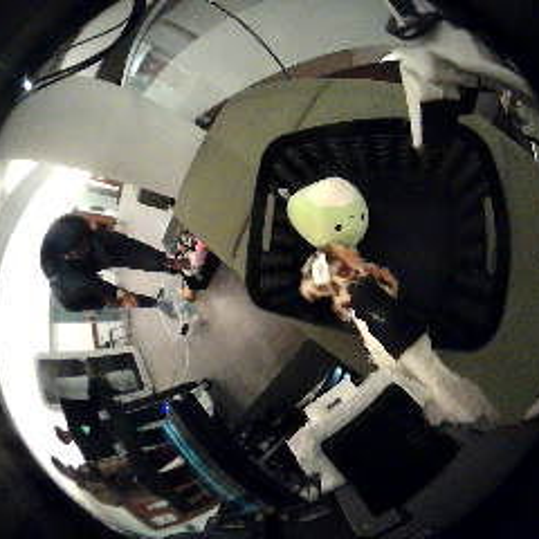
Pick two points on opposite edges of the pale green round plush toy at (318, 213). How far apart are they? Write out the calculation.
True size ≈ 12.4 cm
Opposite edges: (288, 215), (367, 210)
Apparent size = √((367 − 288)² + (215 − 210)²) = 79 px
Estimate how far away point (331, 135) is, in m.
0.227
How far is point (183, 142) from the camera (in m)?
0.836
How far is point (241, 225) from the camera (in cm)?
49.8
